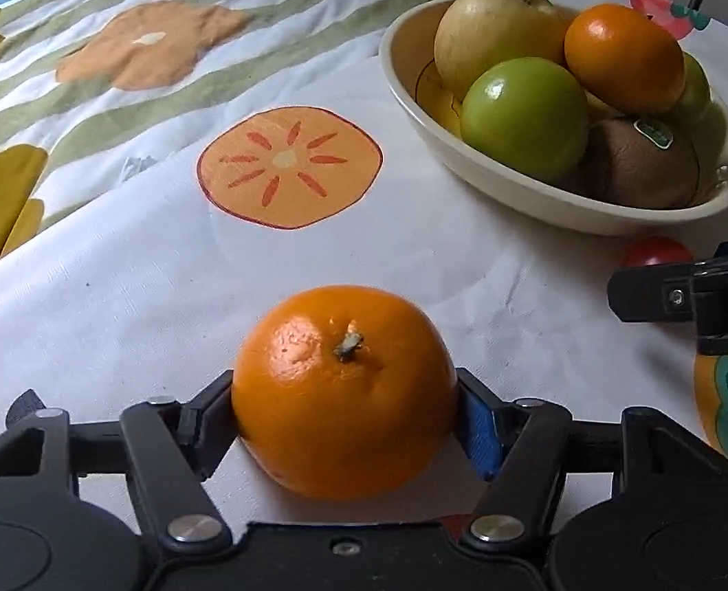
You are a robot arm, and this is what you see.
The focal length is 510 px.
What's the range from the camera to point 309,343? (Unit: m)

I'd estimate 0.119 m.

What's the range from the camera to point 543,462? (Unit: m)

I'd estimate 0.081 m.

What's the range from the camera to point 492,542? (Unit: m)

I'd estimate 0.061 m.

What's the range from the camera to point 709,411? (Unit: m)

I'd estimate 0.162 m.

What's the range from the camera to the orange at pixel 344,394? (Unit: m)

I'd estimate 0.112 m.

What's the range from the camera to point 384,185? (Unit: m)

I'd estimate 0.221 m.

